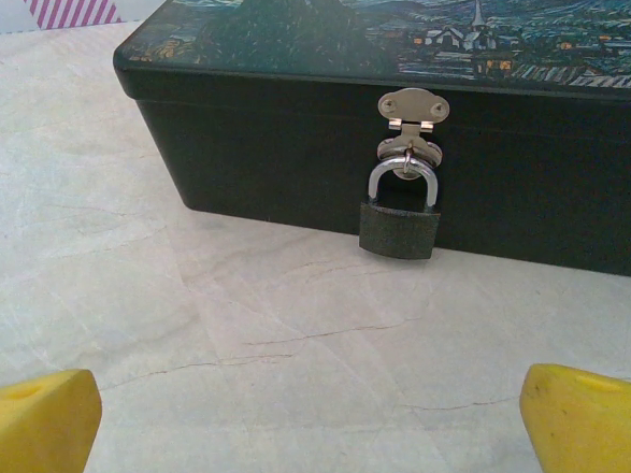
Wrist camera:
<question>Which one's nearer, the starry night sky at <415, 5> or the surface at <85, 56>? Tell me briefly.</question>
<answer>The starry night sky at <415, 5>, by the look of it.</answer>
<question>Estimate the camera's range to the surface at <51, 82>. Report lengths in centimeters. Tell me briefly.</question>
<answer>Depth: 32.7 cm.</answer>
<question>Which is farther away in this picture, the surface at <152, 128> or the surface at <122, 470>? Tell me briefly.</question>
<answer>I think the surface at <152, 128>.</answer>
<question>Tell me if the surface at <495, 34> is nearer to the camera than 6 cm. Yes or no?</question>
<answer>no</answer>
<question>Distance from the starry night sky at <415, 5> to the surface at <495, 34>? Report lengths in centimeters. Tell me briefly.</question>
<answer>roughly 3.7 cm</answer>
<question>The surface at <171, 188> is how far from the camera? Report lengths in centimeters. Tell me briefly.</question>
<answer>Around 23.8 cm.</answer>
